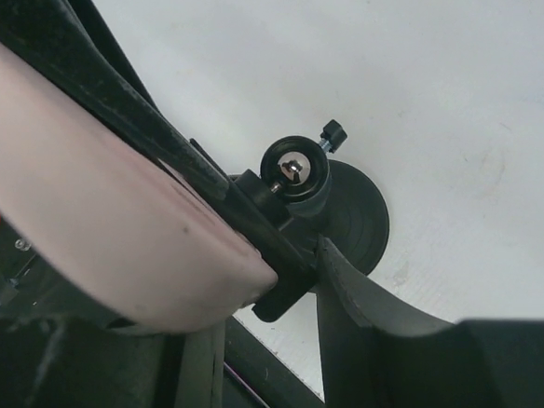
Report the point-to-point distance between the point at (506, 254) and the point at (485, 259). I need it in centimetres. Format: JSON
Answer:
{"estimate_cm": 1.6}
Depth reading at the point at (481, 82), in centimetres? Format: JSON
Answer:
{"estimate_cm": 31.1}
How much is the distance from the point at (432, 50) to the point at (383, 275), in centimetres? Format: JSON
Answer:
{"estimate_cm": 20.6}
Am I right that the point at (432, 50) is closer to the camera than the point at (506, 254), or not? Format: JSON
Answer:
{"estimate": false}
